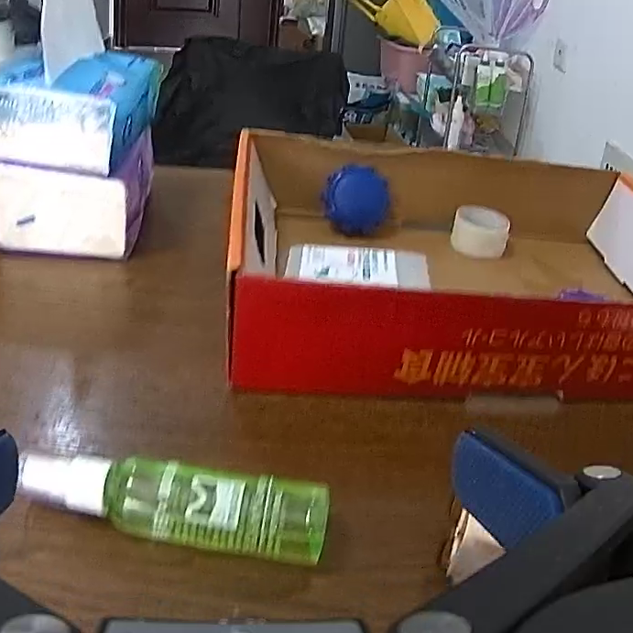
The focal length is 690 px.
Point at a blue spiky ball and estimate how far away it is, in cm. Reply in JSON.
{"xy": [356, 198], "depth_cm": 50.8}
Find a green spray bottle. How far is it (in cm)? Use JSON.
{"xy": [187, 504], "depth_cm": 25.2}
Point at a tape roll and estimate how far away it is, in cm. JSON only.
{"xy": [480, 230], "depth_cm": 50.0}
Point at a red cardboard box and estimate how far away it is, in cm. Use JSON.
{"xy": [480, 351], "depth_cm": 33.8}
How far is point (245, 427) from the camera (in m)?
0.333
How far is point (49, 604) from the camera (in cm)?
23.3
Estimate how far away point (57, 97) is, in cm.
42.2
